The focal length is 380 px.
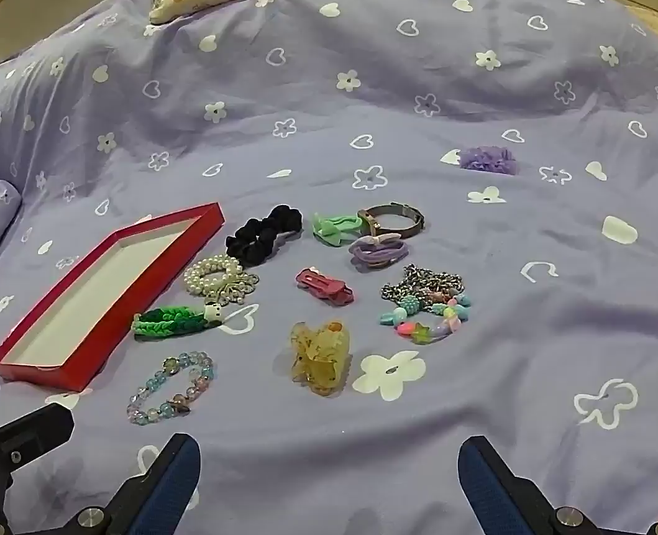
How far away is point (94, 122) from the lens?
0.649m

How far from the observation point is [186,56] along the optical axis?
63.5 cm

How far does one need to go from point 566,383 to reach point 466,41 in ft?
1.966

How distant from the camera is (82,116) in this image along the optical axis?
25.36 inches

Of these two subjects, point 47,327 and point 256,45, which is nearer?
point 47,327

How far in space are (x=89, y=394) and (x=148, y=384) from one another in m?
0.057

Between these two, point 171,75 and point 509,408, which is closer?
point 509,408

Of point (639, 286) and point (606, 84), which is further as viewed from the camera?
point (606, 84)

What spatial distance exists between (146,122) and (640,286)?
789mm

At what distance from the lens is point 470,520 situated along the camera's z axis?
13.2 cm

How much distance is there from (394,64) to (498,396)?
1.927ft

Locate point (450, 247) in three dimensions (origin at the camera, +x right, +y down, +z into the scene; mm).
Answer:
(107, -20, 328)

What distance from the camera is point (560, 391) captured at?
0.180 meters

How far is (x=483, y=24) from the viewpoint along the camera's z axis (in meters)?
0.547

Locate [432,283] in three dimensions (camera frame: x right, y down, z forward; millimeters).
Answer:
(79, 11, 286)

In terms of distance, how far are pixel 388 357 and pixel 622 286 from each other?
0.201m

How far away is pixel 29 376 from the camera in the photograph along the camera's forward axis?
10.44 inches

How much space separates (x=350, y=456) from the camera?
165 mm

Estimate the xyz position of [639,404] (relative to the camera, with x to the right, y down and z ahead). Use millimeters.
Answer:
(169, 64, 146)

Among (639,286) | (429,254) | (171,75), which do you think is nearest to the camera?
(639,286)

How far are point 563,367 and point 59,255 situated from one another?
718 mm

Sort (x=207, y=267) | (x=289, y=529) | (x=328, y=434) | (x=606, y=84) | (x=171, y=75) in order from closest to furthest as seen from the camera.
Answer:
1. (x=289, y=529)
2. (x=328, y=434)
3. (x=207, y=267)
4. (x=606, y=84)
5. (x=171, y=75)

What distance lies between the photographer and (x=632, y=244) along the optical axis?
275 millimetres
